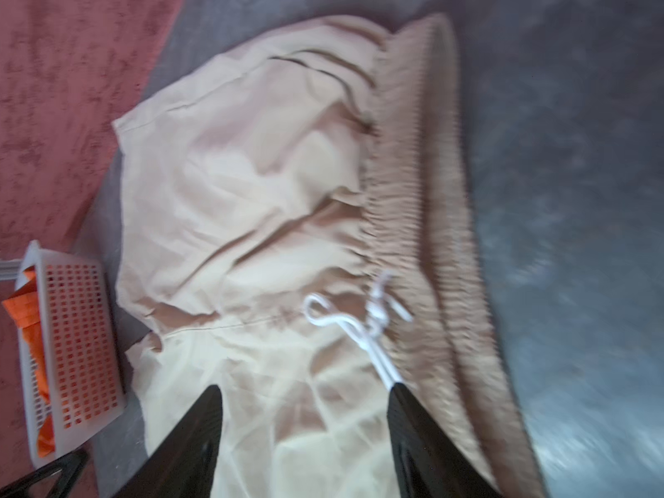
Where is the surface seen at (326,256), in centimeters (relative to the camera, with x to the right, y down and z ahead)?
(-0.5, 0.5, 20.2)

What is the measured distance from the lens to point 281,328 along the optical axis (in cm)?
23.2

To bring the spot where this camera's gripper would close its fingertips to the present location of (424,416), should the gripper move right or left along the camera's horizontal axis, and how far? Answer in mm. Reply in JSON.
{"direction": "right", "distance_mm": 36}

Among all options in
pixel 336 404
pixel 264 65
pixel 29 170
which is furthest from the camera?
pixel 29 170

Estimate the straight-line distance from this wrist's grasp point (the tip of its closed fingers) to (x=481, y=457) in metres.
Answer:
0.118

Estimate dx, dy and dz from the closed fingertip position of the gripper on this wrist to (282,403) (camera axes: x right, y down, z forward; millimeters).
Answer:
(-36, 87, 166)

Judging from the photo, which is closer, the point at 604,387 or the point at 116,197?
the point at 604,387

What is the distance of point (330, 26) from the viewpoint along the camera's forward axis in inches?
7.84

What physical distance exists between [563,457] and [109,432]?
72.6 centimetres

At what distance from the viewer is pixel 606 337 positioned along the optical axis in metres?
0.151

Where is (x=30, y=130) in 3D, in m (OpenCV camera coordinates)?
(-0.491, -0.182, 0.397)

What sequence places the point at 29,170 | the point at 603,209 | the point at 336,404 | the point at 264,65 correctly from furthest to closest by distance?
the point at 29,170 → the point at 264,65 → the point at 336,404 → the point at 603,209

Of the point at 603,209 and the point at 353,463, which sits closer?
the point at 603,209

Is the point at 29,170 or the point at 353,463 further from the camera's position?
the point at 29,170

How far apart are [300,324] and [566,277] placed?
6.41 inches

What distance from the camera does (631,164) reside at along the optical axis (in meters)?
0.143

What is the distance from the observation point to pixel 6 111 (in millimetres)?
358

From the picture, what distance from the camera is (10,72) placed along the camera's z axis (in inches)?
12.69

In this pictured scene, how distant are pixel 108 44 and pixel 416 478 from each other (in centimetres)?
54.3

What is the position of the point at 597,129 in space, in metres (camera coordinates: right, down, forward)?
(0.127, -0.054, 0.148)

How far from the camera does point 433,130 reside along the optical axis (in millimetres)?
187

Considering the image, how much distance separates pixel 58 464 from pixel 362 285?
380 mm

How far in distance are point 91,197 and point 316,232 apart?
0.678 metres

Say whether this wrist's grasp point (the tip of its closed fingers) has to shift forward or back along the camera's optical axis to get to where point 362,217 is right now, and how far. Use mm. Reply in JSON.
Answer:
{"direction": "forward", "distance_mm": 89}

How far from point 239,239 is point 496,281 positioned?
22.3 cm

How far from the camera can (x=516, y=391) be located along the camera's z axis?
17.2 cm

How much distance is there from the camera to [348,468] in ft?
0.665
